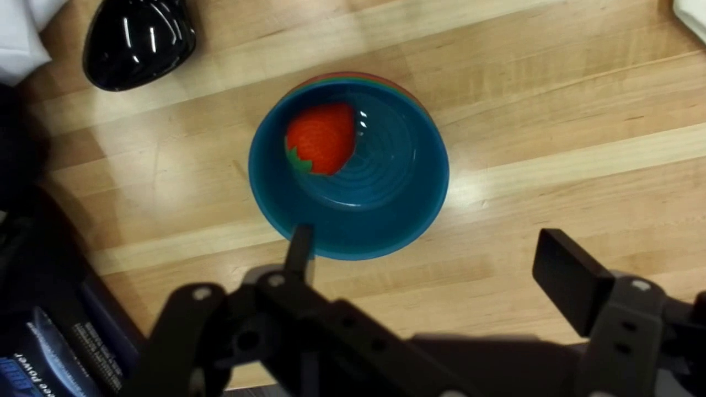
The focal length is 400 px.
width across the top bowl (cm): 12.2
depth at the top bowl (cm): 28.6
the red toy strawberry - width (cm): 4.7
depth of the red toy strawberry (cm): 24.8
